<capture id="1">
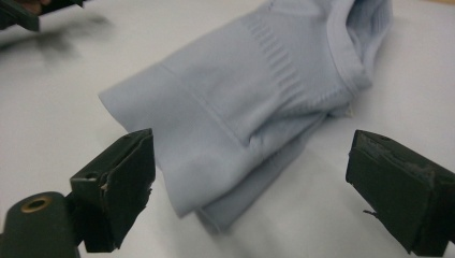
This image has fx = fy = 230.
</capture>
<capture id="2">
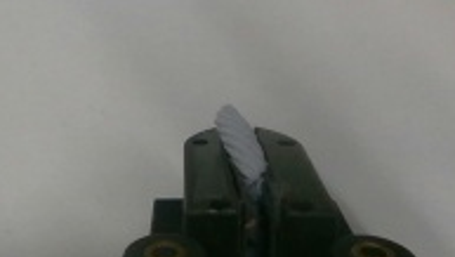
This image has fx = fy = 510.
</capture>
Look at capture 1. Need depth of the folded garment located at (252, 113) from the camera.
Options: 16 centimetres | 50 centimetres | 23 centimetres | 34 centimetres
16 centimetres
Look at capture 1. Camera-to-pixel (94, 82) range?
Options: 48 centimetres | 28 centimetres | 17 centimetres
28 centimetres
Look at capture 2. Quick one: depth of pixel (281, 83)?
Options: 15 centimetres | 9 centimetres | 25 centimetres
15 centimetres
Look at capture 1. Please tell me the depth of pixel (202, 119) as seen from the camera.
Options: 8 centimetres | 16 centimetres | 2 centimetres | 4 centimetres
16 centimetres
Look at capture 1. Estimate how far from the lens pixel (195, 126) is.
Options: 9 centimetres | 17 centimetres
17 centimetres
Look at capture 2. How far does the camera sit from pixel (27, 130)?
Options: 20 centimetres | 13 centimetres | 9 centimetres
13 centimetres
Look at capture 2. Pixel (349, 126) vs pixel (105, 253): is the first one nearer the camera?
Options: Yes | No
No
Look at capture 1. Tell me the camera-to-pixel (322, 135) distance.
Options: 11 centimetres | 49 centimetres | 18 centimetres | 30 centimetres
18 centimetres
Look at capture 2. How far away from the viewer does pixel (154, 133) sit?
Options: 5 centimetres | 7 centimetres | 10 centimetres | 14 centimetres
14 centimetres
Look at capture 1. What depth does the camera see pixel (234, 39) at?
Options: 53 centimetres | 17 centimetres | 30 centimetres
17 centimetres
